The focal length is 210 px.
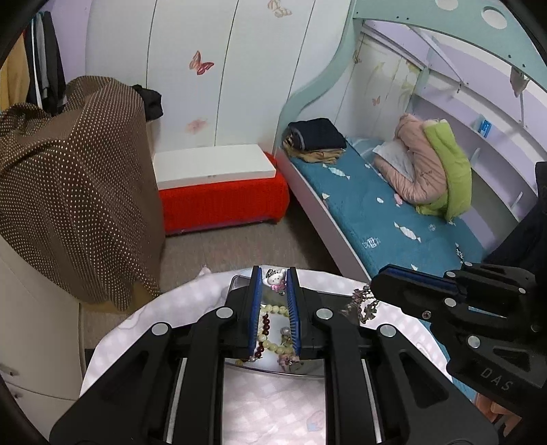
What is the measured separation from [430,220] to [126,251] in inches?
56.66

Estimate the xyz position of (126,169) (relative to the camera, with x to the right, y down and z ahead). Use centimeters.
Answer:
(-43.8, -15.2, 49.9)

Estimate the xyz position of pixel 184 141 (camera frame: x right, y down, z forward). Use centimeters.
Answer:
(-51.0, -44.7, 105.5)

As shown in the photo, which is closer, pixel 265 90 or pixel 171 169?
pixel 171 169

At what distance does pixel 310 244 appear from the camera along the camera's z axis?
126.6 cm

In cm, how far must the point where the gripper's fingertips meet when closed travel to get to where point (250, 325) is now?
5.5

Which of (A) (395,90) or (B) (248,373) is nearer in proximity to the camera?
(B) (248,373)

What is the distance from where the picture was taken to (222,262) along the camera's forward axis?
1073 mm

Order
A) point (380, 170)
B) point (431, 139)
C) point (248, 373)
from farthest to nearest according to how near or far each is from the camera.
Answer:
1. point (380, 170)
2. point (431, 139)
3. point (248, 373)

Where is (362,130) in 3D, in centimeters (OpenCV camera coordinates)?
(68.3, -69.0, 141.6)

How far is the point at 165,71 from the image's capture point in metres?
0.727

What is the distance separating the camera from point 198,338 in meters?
0.064

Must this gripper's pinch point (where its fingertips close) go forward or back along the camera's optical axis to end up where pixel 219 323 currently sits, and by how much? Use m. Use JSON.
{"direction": "back", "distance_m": 0.058}

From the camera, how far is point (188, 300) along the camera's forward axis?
0.242m

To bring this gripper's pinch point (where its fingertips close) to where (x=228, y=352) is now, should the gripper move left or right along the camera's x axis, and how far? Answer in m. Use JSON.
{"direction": "left", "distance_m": 0.017}

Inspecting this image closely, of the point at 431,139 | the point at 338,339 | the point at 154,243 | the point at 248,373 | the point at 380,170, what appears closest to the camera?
the point at 338,339

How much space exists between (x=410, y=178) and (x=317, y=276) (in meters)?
1.086

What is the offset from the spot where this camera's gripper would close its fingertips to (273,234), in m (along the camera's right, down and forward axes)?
(-0.004, 0.053, 1.139)

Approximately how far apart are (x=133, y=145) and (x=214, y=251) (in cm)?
71.8

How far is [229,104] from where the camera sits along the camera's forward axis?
39.28 inches

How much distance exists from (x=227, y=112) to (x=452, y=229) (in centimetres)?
155.9

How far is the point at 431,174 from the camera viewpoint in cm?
89.8

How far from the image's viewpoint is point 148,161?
2.229ft

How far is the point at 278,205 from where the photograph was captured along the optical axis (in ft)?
3.959

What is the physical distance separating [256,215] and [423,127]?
3.731 ft

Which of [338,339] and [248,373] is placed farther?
[248,373]

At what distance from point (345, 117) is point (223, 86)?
0.853 m
